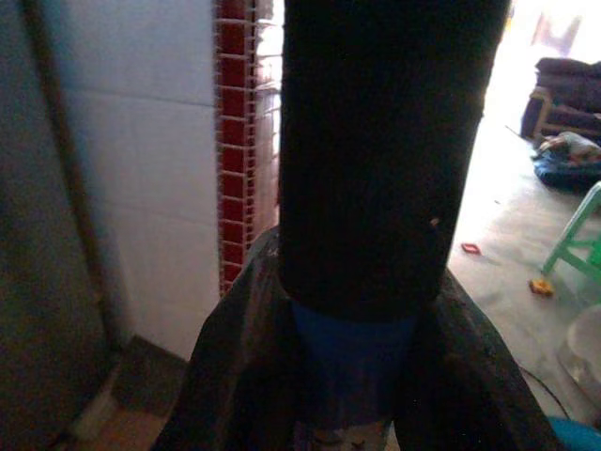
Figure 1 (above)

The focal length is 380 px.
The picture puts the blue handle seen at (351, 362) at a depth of 0.062 m.
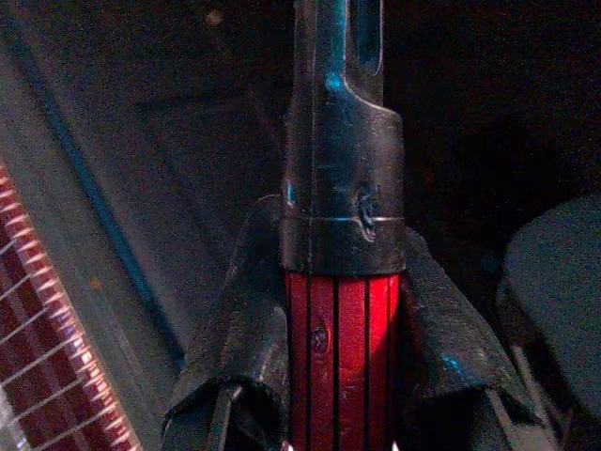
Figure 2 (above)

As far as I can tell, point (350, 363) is 0.061 m from the camera.
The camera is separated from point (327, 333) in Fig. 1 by 0.060 m.
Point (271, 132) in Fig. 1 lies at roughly 0.745 m from the camera.
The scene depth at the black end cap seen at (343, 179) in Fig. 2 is 0.060 m.
